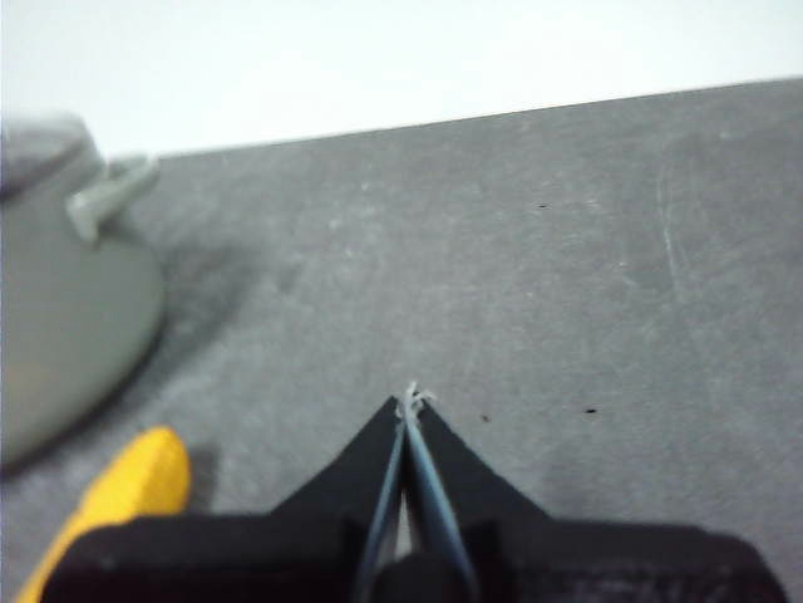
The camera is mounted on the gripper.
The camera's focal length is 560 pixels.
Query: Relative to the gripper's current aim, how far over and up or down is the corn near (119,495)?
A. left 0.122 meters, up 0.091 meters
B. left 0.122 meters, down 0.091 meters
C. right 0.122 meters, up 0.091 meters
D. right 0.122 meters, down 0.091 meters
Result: B
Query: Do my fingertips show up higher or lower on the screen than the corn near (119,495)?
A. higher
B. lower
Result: A
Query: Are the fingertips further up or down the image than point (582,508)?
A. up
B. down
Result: A
